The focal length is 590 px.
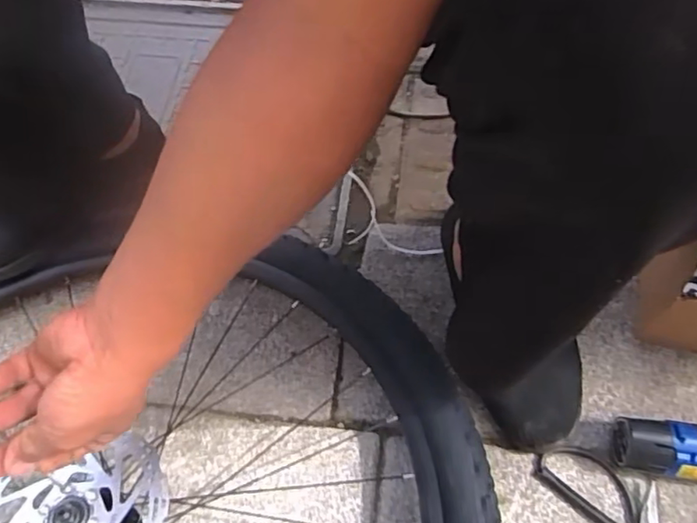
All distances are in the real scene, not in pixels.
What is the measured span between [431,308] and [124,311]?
0.360m

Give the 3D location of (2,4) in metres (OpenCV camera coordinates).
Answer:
(-0.258, -0.190, 0.446)

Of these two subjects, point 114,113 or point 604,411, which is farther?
point 114,113

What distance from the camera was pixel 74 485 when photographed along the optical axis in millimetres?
472

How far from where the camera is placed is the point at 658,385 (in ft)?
1.903

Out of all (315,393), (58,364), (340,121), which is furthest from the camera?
(315,393)

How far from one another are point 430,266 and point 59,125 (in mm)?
414

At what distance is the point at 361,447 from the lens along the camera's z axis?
567 mm

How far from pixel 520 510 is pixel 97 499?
36.9 centimetres

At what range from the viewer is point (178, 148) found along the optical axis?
12.53 inches

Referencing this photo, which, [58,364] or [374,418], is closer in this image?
[58,364]

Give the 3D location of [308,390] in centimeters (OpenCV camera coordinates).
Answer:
(-4.2, 13.4, 59.9)

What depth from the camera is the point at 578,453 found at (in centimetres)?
55.4

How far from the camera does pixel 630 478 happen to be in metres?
0.537

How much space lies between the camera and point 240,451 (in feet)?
1.872

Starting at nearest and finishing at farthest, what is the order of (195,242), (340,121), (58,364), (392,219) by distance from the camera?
1. (340,121)
2. (195,242)
3. (58,364)
4. (392,219)

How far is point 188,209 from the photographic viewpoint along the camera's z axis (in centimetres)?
31.6

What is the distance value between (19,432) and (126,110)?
38.1 cm

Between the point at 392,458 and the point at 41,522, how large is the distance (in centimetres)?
30.3

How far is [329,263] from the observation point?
620mm

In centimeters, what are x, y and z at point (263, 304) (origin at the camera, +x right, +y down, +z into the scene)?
(-9.5, 4.9, 65.1)

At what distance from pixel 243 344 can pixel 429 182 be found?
0.990 ft

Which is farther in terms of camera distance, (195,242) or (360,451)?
(360,451)
